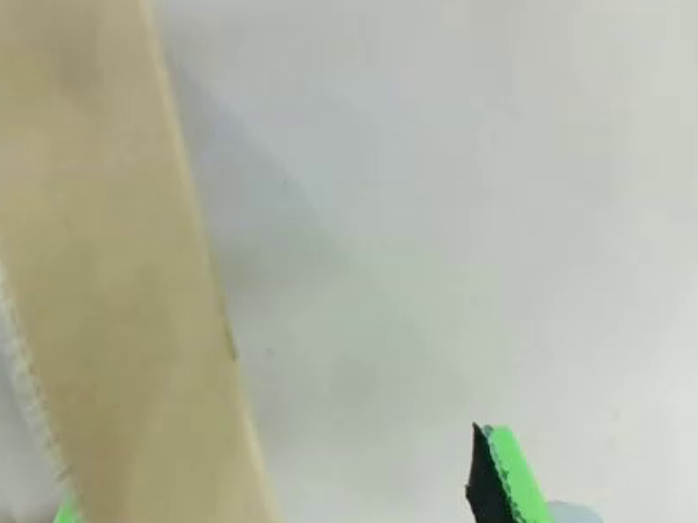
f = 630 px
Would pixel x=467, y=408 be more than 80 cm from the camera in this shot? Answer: no
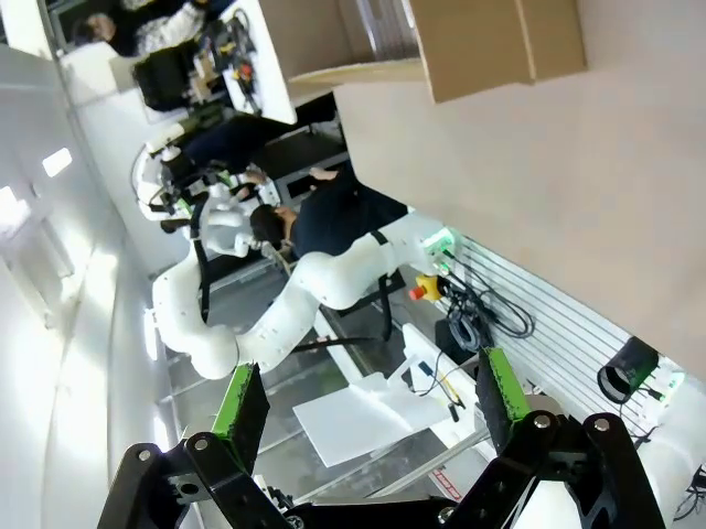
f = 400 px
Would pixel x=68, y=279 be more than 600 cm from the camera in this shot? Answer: no
